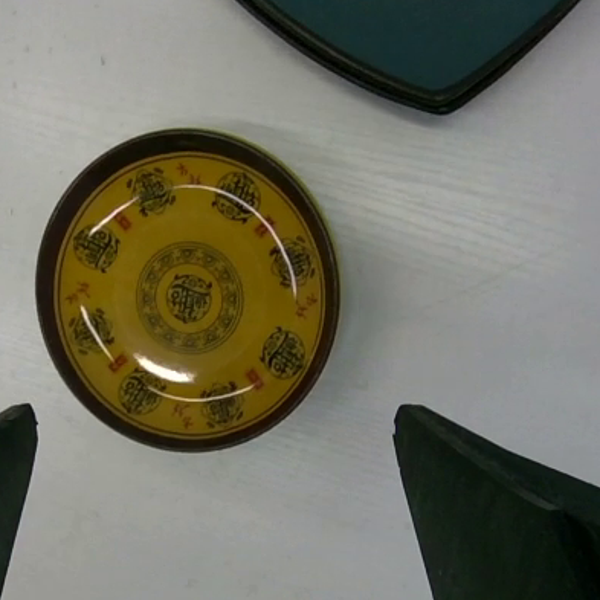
Prompt: How much further along its pointing direction must the tool tip go to reach the level of the yellow patterned round plate at (185,290)?
A. 67mm B. 121mm
Response: B.

Prompt: Operator check: the yellow patterned round plate at (185,290) left or right of TCP?
A. left B. right
Response: A.

Prompt: Would you say the dark teal rounded-square plate at (411,19) is left or right of the gripper?
A. right B. left
Response: A.

Prompt: How far does the TCP still need to travel forward to reach the level of the dark teal rounded-square plate at (411,19)?
A. 83mm B. 39mm C. 175mm D. 370mm
Response: C.

